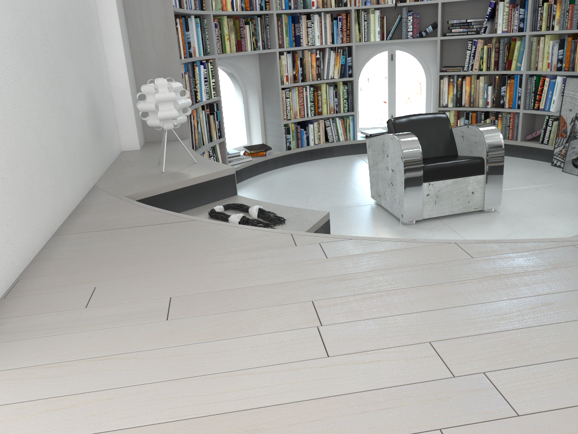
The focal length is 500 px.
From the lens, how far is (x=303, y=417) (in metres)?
0.97

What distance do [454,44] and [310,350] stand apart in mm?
5366

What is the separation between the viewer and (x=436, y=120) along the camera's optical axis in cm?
415

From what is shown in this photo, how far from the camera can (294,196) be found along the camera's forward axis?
4.59 m

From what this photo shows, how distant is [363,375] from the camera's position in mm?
1084

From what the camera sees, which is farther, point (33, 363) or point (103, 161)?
point (103, 161)

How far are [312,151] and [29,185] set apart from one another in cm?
419

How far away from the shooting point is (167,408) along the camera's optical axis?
1.03 m

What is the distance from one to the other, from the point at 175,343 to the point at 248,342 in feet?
0.60

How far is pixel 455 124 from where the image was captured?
576 centimetres

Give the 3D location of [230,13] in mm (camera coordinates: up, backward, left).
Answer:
(1788, -4746, 559)

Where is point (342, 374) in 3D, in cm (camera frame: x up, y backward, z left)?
(-38, -109, -12)

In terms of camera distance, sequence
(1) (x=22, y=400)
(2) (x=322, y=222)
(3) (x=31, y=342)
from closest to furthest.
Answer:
(1) (x=22, y=400)
(3) (x=31, y=342)
(2) (x=322, y=222)

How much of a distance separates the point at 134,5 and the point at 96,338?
2.95 meters

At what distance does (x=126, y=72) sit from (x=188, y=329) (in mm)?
2623

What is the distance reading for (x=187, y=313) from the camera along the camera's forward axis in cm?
138

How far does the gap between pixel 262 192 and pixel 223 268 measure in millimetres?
3149

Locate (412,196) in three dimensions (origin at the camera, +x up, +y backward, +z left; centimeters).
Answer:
(4, -366, -91)

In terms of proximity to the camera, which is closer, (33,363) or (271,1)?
(33,363)

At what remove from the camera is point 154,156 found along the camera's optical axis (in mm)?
3359

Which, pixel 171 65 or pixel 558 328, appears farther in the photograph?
pixel 171 65

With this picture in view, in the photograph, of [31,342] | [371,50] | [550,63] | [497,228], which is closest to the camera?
[31,342]

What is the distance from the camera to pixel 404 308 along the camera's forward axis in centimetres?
133
